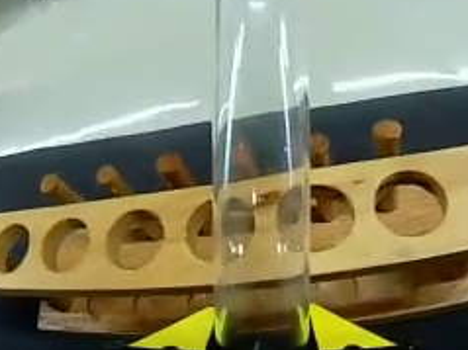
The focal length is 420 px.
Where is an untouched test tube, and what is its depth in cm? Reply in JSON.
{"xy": [271, 36], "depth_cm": 10.6}
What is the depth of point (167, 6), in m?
1.86
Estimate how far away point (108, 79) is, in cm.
161.6
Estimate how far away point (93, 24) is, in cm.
192.5
